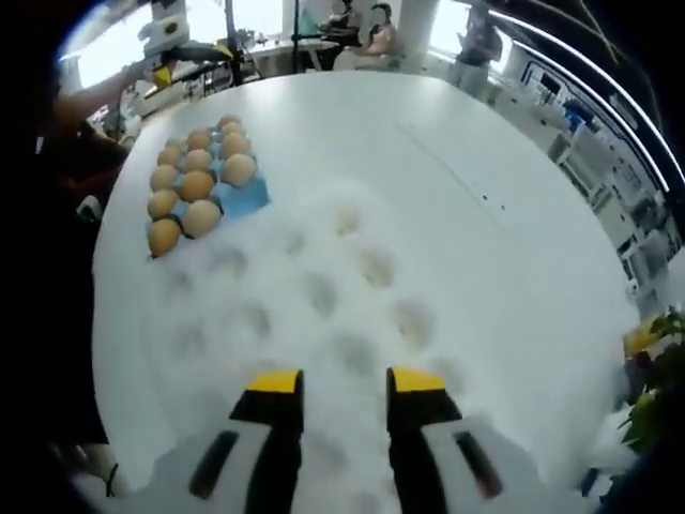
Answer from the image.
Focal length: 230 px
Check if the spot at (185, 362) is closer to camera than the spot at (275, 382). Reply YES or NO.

NO

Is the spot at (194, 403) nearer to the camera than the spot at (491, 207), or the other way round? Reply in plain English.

Checking the spot at (491, 207) against the spot at (194, 403), the one with less depth is the spot at (194, 403).

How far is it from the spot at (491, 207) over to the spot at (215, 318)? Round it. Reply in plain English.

From the spot at (491, 207) to the spot at (215, 318) it is 34 cm.

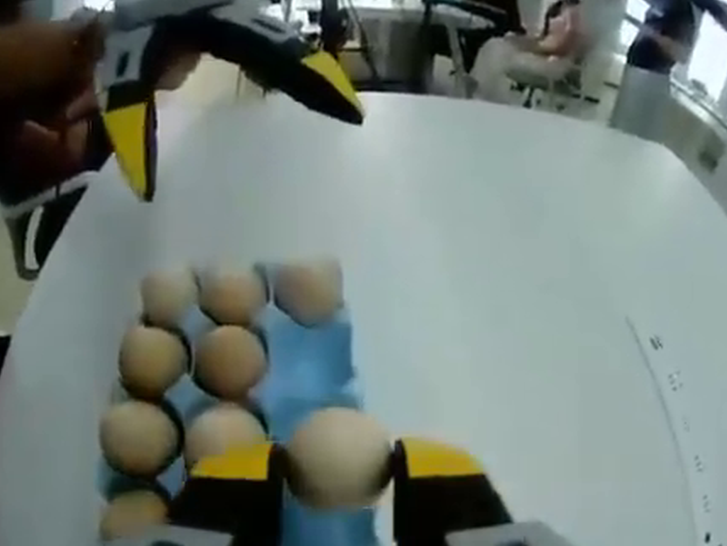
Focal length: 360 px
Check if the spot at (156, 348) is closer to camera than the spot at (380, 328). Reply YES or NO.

YES

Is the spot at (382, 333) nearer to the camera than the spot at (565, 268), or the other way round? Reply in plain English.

Checking the spot at (565, 268) against the spot at (382, 333), the one with less depth is the spot at (382, 333).

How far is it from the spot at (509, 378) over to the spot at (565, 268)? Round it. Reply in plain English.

From the spot at (509, 378) to the spot at (565, 268) it is 14 cm.

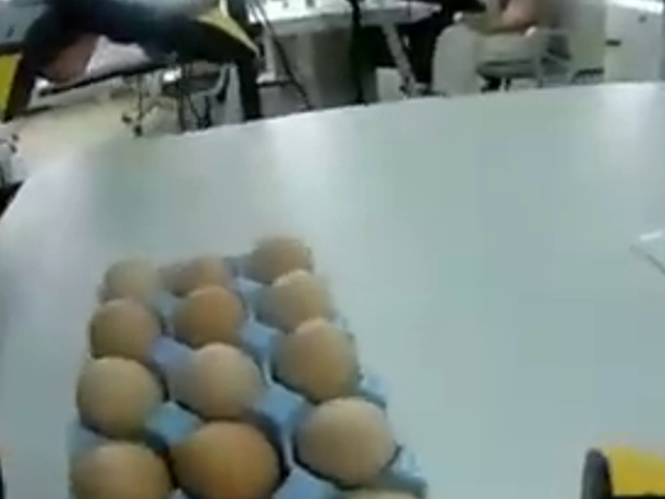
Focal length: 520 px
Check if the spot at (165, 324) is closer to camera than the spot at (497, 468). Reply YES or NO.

NO

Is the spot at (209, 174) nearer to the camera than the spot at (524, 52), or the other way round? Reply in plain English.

Checking the spot at (524, 52) against the spot at (209, 174), the one with less depth is the spot at (209, 174).

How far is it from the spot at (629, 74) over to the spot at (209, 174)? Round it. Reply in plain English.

From the spot at (629, 74) to the spot at (209, 174) it is 315 cm.

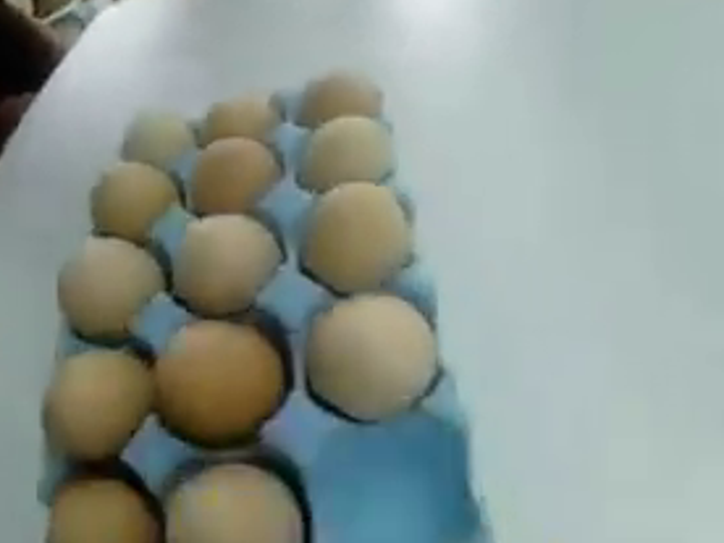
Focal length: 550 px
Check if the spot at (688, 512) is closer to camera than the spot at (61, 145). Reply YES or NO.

YES

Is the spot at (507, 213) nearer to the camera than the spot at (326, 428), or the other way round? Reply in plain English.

Checking the spot at (326, 428) against the spot at (507, 213), the one with less depth is the spot at (326, 428).

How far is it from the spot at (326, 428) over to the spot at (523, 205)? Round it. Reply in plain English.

From the spot at (326, 428) to the spot at (523, 205) it is 14 cm.

